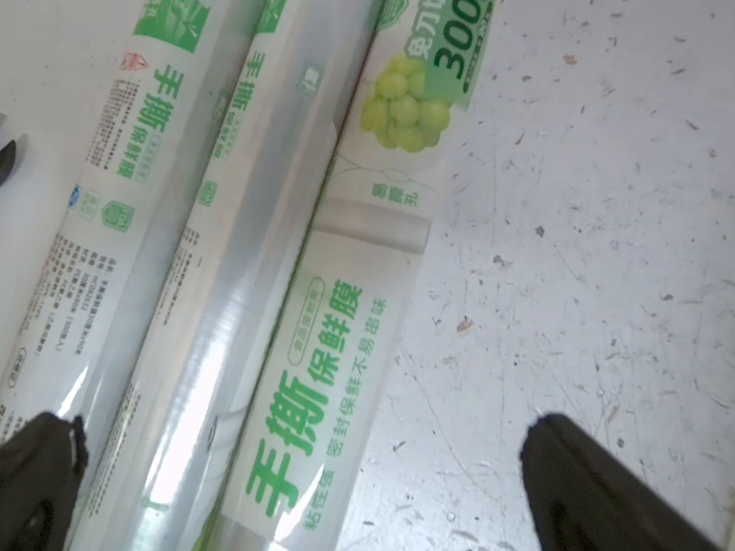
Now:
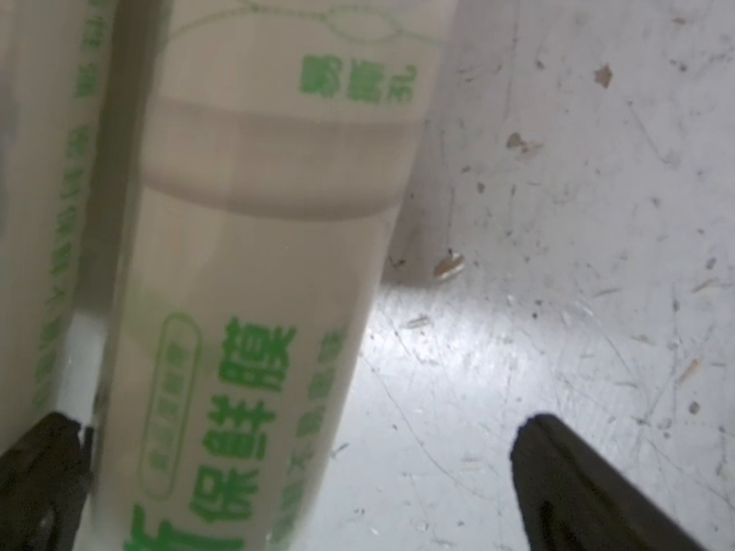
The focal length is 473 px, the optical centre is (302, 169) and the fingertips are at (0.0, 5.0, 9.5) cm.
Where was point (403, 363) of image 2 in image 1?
[439, 387]
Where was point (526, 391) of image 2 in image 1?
[513, 416]
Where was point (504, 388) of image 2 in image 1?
[500, 413]
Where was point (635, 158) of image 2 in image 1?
[562, 275]
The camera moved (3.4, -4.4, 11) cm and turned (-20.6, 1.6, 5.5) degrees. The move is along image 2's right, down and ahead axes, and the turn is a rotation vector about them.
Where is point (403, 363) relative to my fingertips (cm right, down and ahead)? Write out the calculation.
Same point in image 1: (439, 387)
Lens distortion: small
With the camera's turn undone = (439, 387) rotated by (20.6, -1.6, -5.5) degrees = (424, 191)
Shift in y = 191 - 363 = -172 px
Pixels from centre = 191 - 169 = 22 px
Depth = (focal length × move down - pixels from centre × move ahead) / shift = (473 × (-4.4) - 22 × 11) / (-172) = (-2081.2 - 242) / (-172) = -2323.2 / (-172) = 13.5 cm
Right of the camera ≈ 2.9 cm
Down from the camera ≈ 5.2 cm
From the fingertips = (right, down, depth) - fingertips = (2.9, 5.2, 13.5) - (0.0, 5.0, 9.5) = (2.9, 0.2, 4.0) cm
If I closed now, would that point be between the fingertips? no
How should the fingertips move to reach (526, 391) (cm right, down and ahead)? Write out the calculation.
Same point in image 1: (513, 416)
Lens distortion: small
With the camera's turn undone = (513, 416) rotated by (20.6, -1.6, -5.5) degrees = (490, 208)
Shift in y = 208 - 391 = -183 px
Pixels from centre = 208 - 169 = 39 px
Depth = (focal length × move down - pixels from centre × move ahead) / shift = (473 × (-4.4) - 39 × 11) / (-183) = (-2081.2 - 429) / (-183) = -2510.2 / (-183) = 13.7 cm
Right of the camera ≈ 6.5 cm
Down from the camera ≈ 6.0 cm
From the fingertips = (right, down, depth) - fingertips = (6.5, 6.0, 13.7) - (0.0, 5.0, 9.5) = (6.5, 1.0, 4.2) cm
If I closed now, would that point be between the fingertips? no
